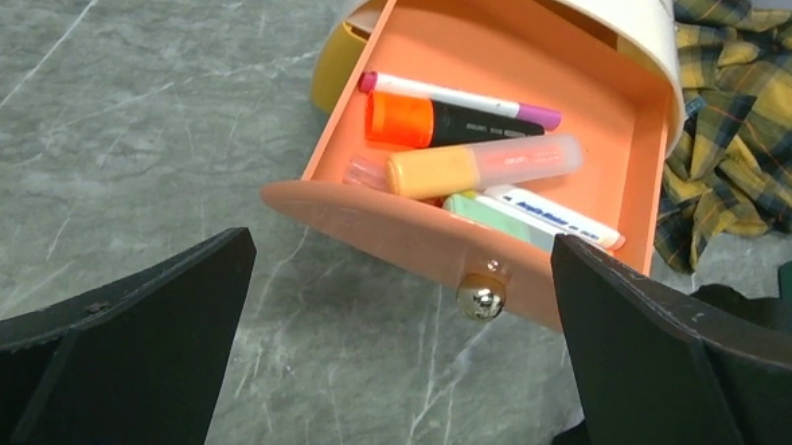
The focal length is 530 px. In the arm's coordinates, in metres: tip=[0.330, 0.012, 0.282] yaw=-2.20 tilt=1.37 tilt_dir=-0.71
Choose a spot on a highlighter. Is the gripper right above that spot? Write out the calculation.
Highlighter: pixel (421, 174)
Where the gripper would land: (263, 364)
Offset right in the image ~ 0.034 m
Offset up in the image ~ 0.063 m
Image right, in the arm's axes = (cos(yaw), sin(yaw)) = (cos(-2.20), sin(-2.20)) = (-0.589, -0.808)
Image up, in the arm's axes = (-sin(yaw), cos(yaw)) = (0.808, -0.589)
Move = offset right * image right + offset up * image up = 0.034 * (-0.589, -0.808) + 0.063 * (0.808, -0.589) = (0.031, -0.065) m
New position = tip + move = (0.330, 0.012) + (0.031, -0.065) = (0.361, -0.053) m
Length of the move = sqrt(0.031**2 + (-0.065)**2) = 0.072 m
Lined up (within 0.02 m)? 0.072 >= 0.02, so no
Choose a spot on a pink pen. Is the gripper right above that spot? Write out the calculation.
Pink pen: pixel (371, 82)
Where the gripper would land: (263, 364)
Offset right in the image ~ 0.010 m
Offset up in the image ~ 0.116 m
Image right, in the arm's axes = (cos(yaw), sin(yaw)) = (cos(-2.20), sin(-2.20)) = (-0.589, -0.808)
Image up, in the arm's axes = (-sin(yaw), cos(yaw)) = (0.808, -0.589)
Move = offset right * image right + offset up * image up = 0.010 * (-0.589, -0.808) + 0.116 * (0.808, -0.589) = (0.088, -0.076) m
New position = tip + move = (0.330, 0.012) + (0.088, -0.076) = (0.418, -0.064) m
Length of the move = sqrt(0.088**2 + (-0.076)**2) = 0.116 m
Lined up (within 0.02 m)? 0.116 >= 0.02, so no
